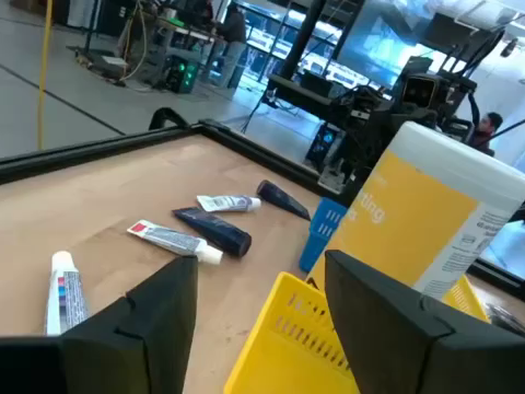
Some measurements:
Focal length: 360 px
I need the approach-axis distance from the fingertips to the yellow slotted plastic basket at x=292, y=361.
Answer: roughly 14.3 cm
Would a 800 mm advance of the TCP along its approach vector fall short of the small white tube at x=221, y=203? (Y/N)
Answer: N
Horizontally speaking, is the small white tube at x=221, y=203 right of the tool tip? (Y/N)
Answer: N
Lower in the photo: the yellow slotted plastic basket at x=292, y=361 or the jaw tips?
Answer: the yellow slotted plastic basket at x=292, y=361
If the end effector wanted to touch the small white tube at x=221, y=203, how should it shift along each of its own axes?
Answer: 1.8 cm left / 11.8 cm down / 37.3 cm forward
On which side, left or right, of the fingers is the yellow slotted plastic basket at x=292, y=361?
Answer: right
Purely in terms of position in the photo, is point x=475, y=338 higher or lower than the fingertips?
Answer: lower
